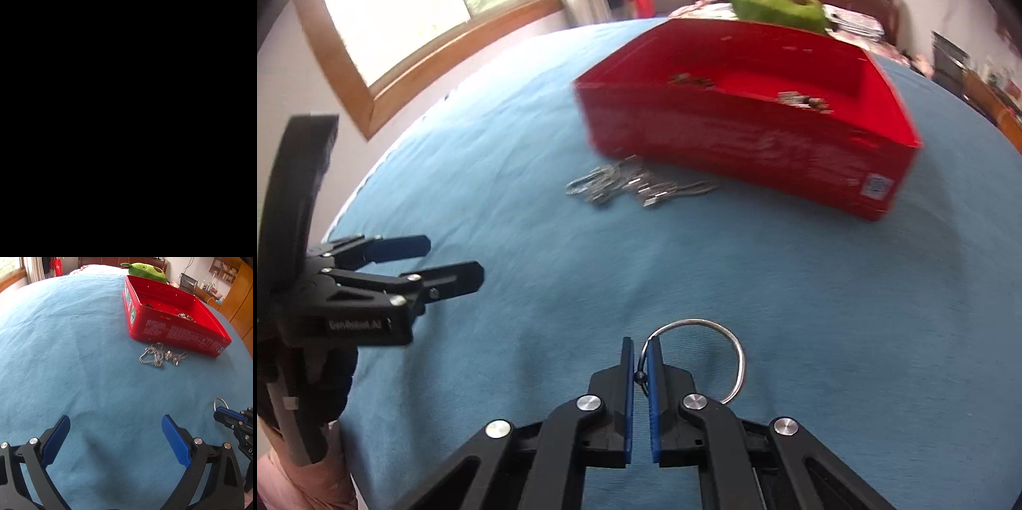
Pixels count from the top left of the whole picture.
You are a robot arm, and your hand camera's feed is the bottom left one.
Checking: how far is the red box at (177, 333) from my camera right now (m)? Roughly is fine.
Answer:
~0.18m.
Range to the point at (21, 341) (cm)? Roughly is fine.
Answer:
~15cm.
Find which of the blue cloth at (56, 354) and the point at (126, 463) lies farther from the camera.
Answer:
The blue cloth at (56, 354).
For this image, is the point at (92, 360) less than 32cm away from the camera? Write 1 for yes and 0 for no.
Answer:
1
